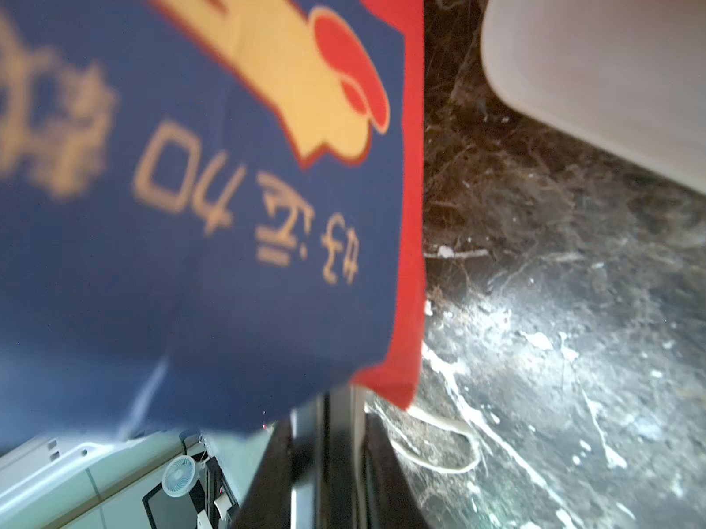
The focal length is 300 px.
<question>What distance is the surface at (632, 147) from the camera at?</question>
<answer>~4.5 inches</answer>
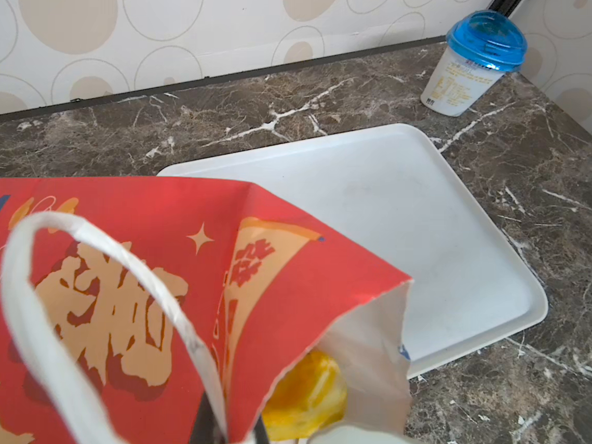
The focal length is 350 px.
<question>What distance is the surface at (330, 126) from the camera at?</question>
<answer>~19.8 inches</answer>
